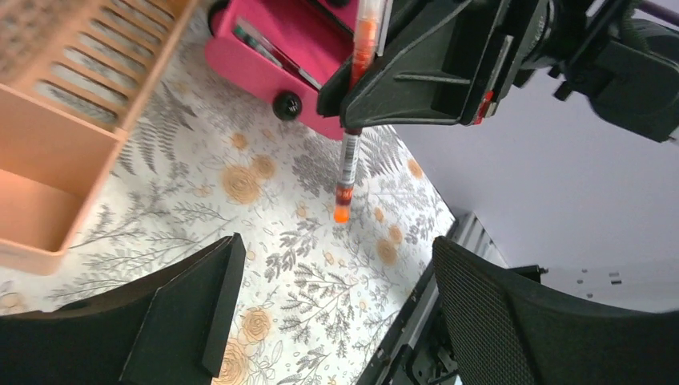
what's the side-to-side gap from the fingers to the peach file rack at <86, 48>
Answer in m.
It comes to 0.230 m left.
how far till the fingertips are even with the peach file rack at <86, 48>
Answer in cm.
22.0 cm or so.
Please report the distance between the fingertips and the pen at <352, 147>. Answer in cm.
The pen at <352, 147> is 5.8 cm away.
